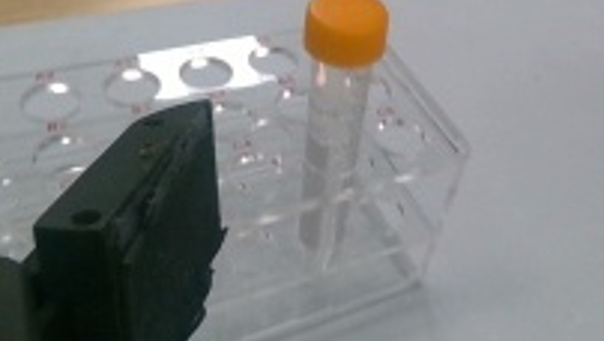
point (500,103) further from lens than point (408,169)
Answer:
yes
the camera and point (115,73) more than 40 centimetres apart?
Answer:
no
camera to point (285,151) distance pls
I need it in centimetres. Write numbers in words.
Answer:
nineteen centimetres
Point (453,61) — depth? I need it in centimetres. Write numbers in words.
Answer:
thirty-six centimetres
What is the true 3D distance from point (115,73) to point (500,103)? I need it in centimetres. Write numbers in words.
Answer:
twenty centimetres
Checking: how far is point (285,151) from point (527,136)? I need it in centimetres. Write numbers in words.
Answer:
seventeen centimetres
If I'm looking through this camera, how far away is point (527,136)? I need it in centimetres. Write numbers in words.
Answer:
thirty-two centimetres
